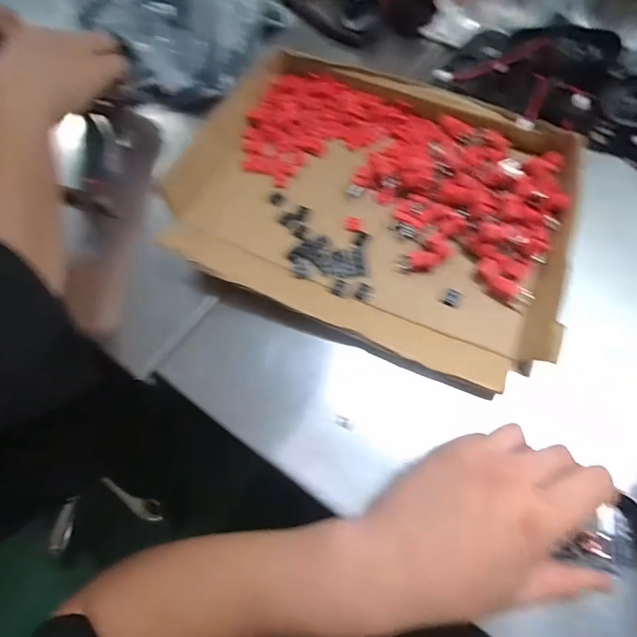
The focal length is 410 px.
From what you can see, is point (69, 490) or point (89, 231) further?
point (69, 490)

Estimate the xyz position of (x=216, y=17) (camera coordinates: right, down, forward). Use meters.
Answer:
(-0.106, -0.314, 0.426)

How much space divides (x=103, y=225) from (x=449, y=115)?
345 millimetres

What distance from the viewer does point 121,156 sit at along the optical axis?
419 mm

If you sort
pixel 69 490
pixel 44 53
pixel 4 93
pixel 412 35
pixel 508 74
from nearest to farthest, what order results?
1. pixel 4 93
2. pixel 44 53
3. pixel 508 74
4. pixel 412 35
5. pixel 69 490

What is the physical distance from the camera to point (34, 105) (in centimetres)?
34.2

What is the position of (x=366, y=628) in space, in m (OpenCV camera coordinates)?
(0.025, 0.160, 0.211)

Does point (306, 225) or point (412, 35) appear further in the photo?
point (412, 35)

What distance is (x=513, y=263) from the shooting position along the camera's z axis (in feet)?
1.111

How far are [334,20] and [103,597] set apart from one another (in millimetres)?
617

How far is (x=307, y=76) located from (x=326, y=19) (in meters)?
0.125

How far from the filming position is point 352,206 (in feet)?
1.229

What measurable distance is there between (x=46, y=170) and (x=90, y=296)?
0.120m

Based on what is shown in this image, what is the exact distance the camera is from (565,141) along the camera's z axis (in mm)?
376

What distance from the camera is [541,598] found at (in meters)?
0.223

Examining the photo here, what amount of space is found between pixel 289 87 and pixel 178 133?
0.422 ft

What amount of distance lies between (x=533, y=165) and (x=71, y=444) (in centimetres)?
69.7

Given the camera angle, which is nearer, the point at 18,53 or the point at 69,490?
the point at 18,53

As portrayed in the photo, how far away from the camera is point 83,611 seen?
0.295 metres

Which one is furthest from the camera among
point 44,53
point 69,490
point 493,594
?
point 69,490

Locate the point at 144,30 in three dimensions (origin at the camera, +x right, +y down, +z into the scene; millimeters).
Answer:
(-188, -312, 442)

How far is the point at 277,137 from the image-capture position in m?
0.405

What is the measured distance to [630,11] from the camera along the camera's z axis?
16.31 inches
